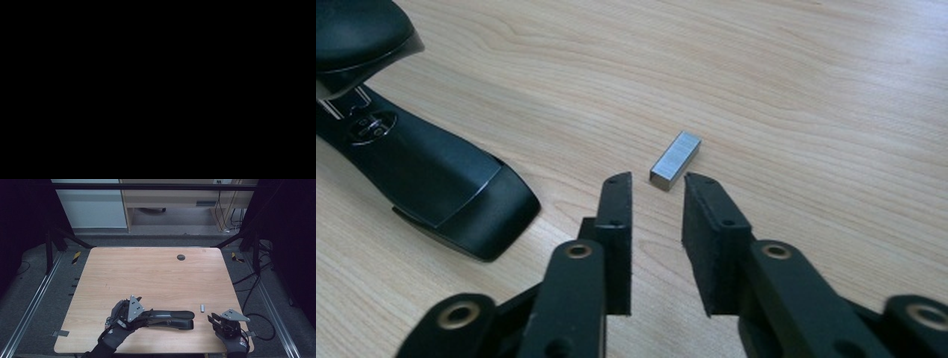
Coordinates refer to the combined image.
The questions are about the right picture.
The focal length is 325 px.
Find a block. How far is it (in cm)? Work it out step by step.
Location: (674, 158)
Edge pixels: (664, 152), (685, 167)
Span in pixels = sqrt((685 - 664)^2 + (167 - 152)^2) = 26 px
Physical span: about 1.4 cm
Depth = focal length * physical span / span in pixels = 325 * 1.4 / 26 = 17.5 cm
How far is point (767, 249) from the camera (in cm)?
7.0
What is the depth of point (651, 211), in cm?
16.8
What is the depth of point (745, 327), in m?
0.070
